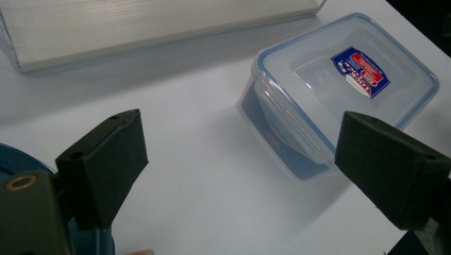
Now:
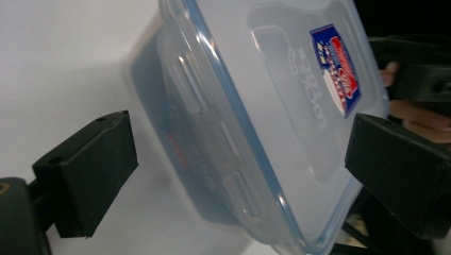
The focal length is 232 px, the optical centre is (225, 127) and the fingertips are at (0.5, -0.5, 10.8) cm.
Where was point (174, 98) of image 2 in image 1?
[266, 109]
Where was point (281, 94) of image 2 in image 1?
[316, 94]
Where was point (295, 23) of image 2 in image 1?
[318, 58]
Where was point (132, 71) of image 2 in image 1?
[242, 106]
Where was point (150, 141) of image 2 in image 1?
[257, 139]
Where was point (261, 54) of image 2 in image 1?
[300, 79]
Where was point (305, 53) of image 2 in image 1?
[329, 71]
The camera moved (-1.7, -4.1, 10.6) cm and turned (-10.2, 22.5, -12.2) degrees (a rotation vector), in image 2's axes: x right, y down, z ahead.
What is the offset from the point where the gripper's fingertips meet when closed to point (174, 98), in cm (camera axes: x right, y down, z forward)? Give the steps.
Match in image 1: (266, 109)
Lens distortion: small, but the parallax is too slight for a reliable depth
Depth by eye ≈ 8.8 cm
Right of the camera = (x − centre x) × depth ÷ focal length = (174 − 225) × 8.8 ÷ 232 = -1.9 cm
Down from the camera = (y − centre y) × depth ÷ focal length = (98 − 127) × 8.8 ÷ 232 = -1.1 cm
Offset = (right, down, depth) − fingertips = (-1.9, -1.1, 8.8) − (0.5, -0.5, 10.8) = (-2.4, -0.6, -2.0) cm
Would the fingertips close on that exact spot? maybe
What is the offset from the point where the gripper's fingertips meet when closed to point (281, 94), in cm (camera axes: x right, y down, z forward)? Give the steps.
Match in image 1: (316, 94)
Lens distortion: small
Corrected for the turn = (316, 94) rotated by (10.2, -22.5, 12.2) degrees = (231, 64)
Parallax in x = 231 − 281 = -50 px
Pixels from centre = 231 − 225 = 6 px
Depth = (focal length × move right − pixels from centre × move ahead) ÷ parallax = (232 × (-1.7) − 6 × 10.6) ÷ (-50) = (-394.4 − 63.6) ÷ (-50) = -458 ÷ (-50) = 9.2 cm
Right of the camera = (x − centre x) × depth ÷ focal length = (281 − 225) × 9.2 ÷ 232 = 2.2 cm
Down from the camera = (y − centre y) × depth ÷ focal length = (94 − 127) × 9.2 ÷ 232 = -1.3 cm
Offset = (right, down, depth) − fingertips = (2.2, -1.3, 9.2) − (0.5, -0.5, 10.8) = (1.7, -0.8, -1.6) cm
Would the fingertips close on that exact spot? maybe
